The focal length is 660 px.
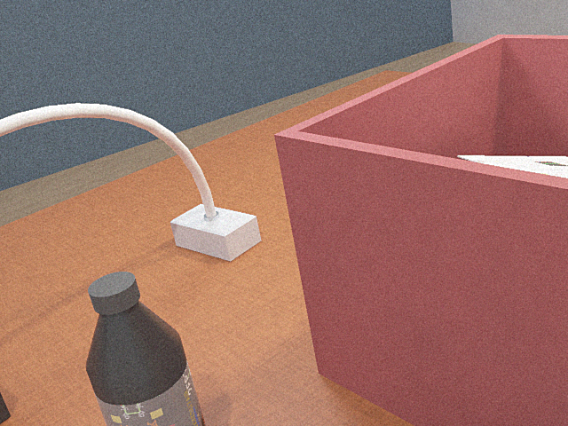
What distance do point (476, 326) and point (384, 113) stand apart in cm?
20.6

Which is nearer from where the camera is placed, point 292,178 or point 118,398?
point 118,398

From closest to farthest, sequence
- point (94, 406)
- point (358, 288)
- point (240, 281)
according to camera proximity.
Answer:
point (358, 288) < point (94, 406) < point (240, 281)

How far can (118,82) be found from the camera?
3.844 m

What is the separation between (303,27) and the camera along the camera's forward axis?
14.358ft

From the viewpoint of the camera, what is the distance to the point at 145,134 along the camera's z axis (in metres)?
4.017

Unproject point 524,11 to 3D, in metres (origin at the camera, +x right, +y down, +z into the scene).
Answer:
(1.617, -1.360, 4.439)

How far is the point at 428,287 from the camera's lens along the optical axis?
42.6cm

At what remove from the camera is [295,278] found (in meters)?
0.727

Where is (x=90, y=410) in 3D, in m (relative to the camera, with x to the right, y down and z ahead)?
(-0.171, 0.174, 0.581)

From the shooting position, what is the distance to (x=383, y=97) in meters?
0.537

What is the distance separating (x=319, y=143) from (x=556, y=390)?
0.212m

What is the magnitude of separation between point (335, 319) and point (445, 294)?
0.124 meters

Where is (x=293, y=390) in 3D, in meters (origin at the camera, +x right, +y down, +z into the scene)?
(0.008, 0.151, 0.558)

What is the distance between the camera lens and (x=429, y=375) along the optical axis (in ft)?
1.512

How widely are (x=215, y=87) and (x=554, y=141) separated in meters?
3.672

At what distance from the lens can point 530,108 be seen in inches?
25.32

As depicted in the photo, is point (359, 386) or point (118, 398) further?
point (359, 386)

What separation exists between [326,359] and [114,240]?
44.5 cm

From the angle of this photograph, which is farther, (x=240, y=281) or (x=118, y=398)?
(x=240, y=281)

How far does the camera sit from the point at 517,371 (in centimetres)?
39.7

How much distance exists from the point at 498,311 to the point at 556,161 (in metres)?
0.195

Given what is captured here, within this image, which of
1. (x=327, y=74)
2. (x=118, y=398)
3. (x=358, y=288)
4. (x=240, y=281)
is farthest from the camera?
(x=327, y=74)
